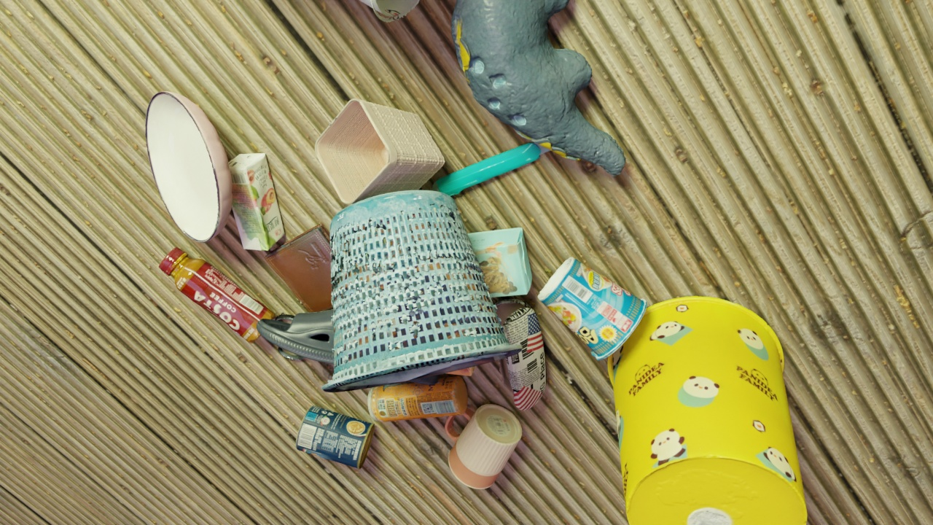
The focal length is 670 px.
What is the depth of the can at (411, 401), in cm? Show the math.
Edges: (367, 405), (467, 393)
Physical size ≈ 15.3 cm
Size in pixels = √((467 − 367)² + (405 − 393)²) = 101 px
Distance = focal length × physical size ÷ size in pixels = 670 × 15.3 ÷ 101 = 101.5 cm
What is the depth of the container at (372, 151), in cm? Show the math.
Edges: (329, 181), (425, 126)
Physical size ≈ 12.8 cm
Size in pixels = √((425 − 329)² + (181 − 126)²) = 111 px
Distance = focal length × physical size ÷ size in pixels = 670 × 12.8 ÷ 111 = 77.3 cm
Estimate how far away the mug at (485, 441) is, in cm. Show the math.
Edges: (506, 408), (462, 483)
Physical size ≈ 13.3 cm
Size in pixels = √((506 − 462)² + (483 − 408)²) = 87 px
Distance = focal length × physical size ÷ size in pixels = 670 × 13.3 ÷ 87 = 102.4 cm
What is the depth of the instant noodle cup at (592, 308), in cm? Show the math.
Edges: (552, 275), (629, 337)
Physical size ≈ 12.6 cm
Size in pixels = √((629 − 552)² + (337 − 275)²) = 99 px
Distance = focal length × physical size ÷ size in pixels = 670 × 12.6 ÷ 99 = 85.3 cm
